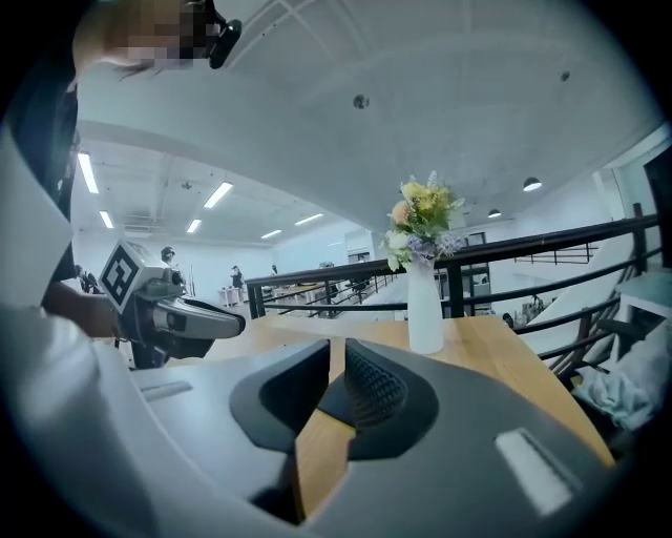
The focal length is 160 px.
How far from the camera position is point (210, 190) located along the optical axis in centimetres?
335.7

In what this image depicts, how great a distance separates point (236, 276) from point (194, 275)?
58.06 inches

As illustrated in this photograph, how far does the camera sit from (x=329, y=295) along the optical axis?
2.490 metres

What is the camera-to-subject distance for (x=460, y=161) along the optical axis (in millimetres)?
2876

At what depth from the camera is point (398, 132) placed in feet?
7.780

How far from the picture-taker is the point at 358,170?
132.35 inches

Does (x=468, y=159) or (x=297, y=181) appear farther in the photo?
(x=468, y=159)

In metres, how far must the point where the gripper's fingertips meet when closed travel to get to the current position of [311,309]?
0.953

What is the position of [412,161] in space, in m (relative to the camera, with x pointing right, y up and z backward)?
(1.738, 2.322, -3.075)

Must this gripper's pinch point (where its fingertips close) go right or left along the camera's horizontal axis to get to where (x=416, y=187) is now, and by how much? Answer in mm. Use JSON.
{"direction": "right", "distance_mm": 173}

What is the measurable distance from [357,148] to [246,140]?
7.241 ft

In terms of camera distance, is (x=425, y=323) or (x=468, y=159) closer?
(x=425, y=323)

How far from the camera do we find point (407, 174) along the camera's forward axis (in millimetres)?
3522

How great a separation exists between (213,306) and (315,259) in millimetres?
5516

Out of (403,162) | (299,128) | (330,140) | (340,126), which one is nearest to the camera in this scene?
(299,128)

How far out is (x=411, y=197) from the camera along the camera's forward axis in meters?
0.307

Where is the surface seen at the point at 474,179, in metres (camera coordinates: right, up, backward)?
(3.968, 2.408, -3.401)

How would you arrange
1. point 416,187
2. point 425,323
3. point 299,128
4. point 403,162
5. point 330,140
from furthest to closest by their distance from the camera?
1. point 403,162
2. point 330,140
3. point 299,128
4. point 425,323
5. point 416,187

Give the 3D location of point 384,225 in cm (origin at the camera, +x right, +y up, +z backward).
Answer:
(184.0, 141.6, -578.3)

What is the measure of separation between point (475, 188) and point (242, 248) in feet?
28.363

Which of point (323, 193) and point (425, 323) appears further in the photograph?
point (323, 193)

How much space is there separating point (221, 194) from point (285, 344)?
11.591 feet

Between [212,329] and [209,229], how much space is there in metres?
6.520

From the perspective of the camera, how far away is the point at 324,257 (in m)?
5.623

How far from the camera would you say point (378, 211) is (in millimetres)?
5029

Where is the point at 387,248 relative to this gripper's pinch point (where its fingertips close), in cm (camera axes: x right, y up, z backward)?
(14.5, 9.1, -30.4)

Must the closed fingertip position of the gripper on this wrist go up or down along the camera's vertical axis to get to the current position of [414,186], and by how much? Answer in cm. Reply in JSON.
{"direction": "up", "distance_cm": 21.2}
